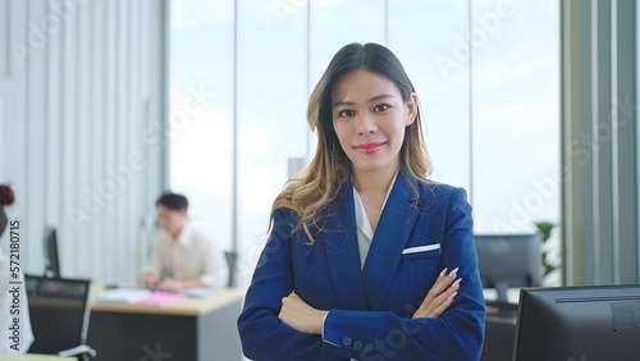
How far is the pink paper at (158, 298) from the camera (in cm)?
389.8
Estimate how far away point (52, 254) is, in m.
4.18
